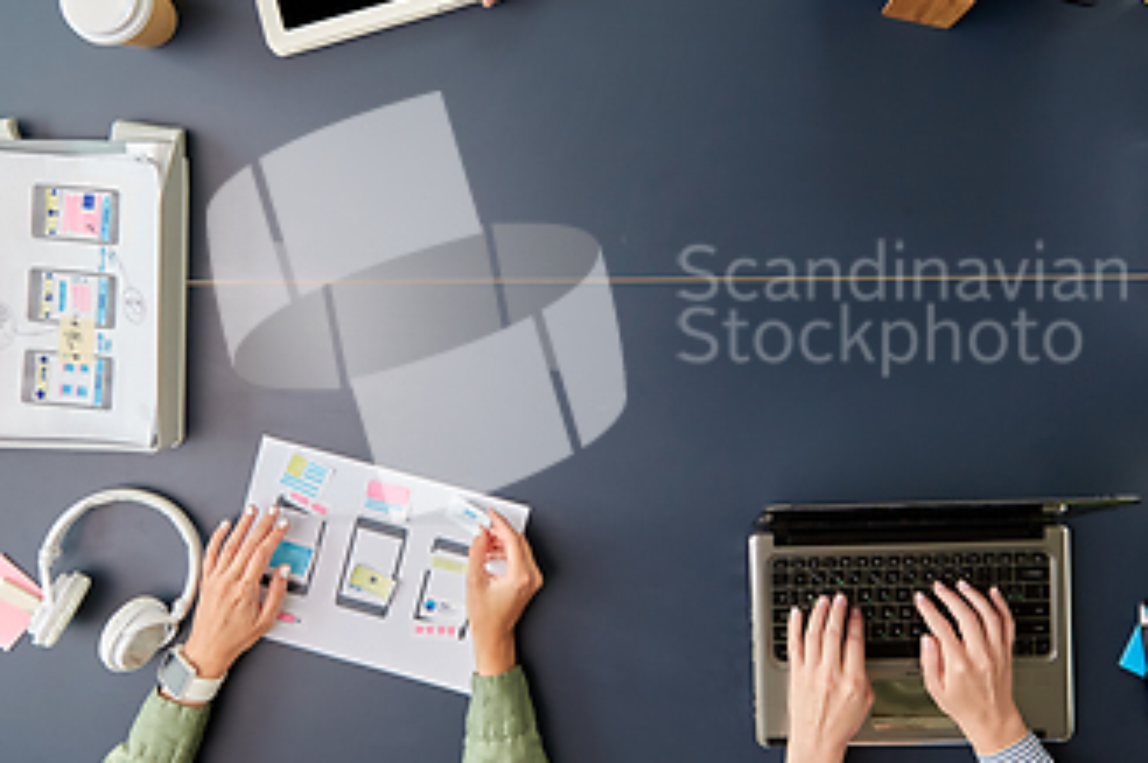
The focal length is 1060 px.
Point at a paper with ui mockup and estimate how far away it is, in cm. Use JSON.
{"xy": [54, 295], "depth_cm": 109.4}
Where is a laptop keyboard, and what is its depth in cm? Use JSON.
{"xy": [897, 593], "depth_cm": 109.1}
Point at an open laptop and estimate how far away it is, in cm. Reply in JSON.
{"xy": [890, 614], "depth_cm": 108.9}
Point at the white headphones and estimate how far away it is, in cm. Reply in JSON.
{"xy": [134, 614], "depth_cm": 107.7}
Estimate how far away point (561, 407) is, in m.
1.106
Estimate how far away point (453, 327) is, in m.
1.115
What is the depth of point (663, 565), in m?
1.107
